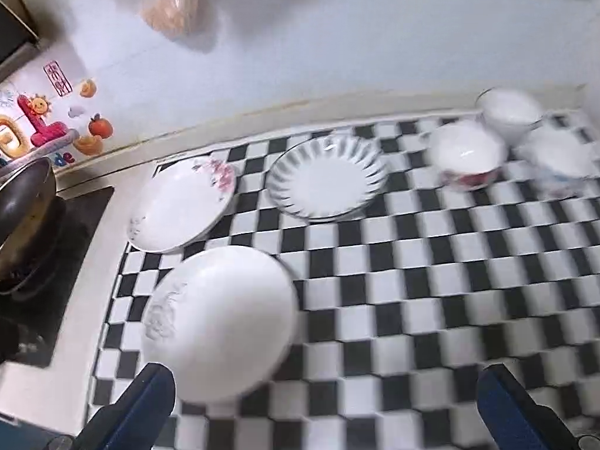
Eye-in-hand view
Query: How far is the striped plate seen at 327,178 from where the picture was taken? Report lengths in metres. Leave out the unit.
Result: 0.545
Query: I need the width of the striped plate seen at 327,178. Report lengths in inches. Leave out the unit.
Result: 7.0
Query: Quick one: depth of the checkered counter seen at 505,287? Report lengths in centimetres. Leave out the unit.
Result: 39.8
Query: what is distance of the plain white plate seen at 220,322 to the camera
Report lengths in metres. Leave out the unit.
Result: 0.436
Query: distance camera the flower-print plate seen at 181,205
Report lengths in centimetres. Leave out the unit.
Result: 56.9
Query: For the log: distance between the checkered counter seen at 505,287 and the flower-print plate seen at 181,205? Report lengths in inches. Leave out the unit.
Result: 19.8
